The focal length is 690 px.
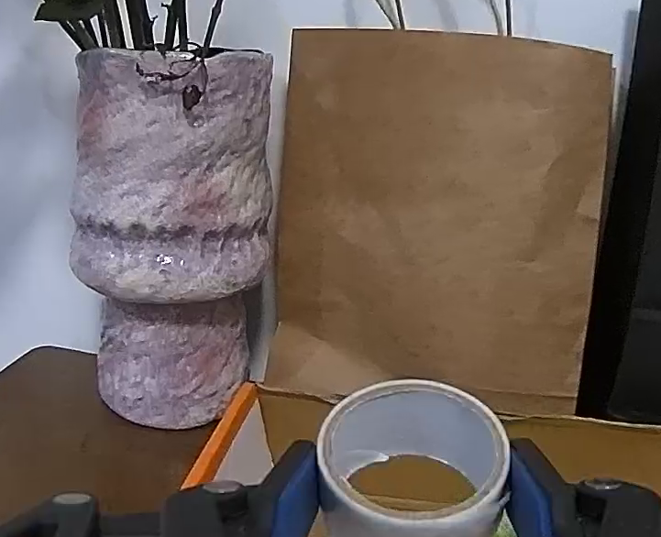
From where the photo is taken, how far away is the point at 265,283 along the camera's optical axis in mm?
495

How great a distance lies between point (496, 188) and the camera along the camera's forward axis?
39.7 cm

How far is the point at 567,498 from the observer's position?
10.5 centimetres

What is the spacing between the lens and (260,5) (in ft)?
1.515

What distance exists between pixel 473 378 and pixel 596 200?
0.134m

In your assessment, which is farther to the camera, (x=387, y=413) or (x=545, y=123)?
(x=545, y=123)

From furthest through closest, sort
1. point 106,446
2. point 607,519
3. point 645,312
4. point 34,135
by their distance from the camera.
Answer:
point 34,135, point 106,446, point 645,312, point 607,519

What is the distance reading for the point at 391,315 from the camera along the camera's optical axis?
1.406 feet

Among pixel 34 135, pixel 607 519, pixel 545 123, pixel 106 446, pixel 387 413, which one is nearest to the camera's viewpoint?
pixel 607 519

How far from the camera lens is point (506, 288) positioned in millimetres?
403

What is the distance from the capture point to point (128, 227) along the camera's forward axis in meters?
0.382

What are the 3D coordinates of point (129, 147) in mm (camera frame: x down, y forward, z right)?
(-68, 372, -114)

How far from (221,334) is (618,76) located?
314 mm

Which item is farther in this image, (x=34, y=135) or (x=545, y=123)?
(x=34, y=135)

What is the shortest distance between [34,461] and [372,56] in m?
0.328

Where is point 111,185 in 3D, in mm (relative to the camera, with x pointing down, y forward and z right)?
(-48, 382, -128)

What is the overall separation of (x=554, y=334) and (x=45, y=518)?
1.182ft

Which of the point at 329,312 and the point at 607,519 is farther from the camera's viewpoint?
the point at 329,312

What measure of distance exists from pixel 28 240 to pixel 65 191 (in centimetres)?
6.2

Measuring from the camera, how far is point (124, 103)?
14.45 inches

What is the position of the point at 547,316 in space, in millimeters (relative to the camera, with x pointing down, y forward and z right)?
(29, 401, 131)

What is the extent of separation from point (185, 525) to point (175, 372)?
349 millimetres

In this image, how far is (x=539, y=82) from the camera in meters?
0.383
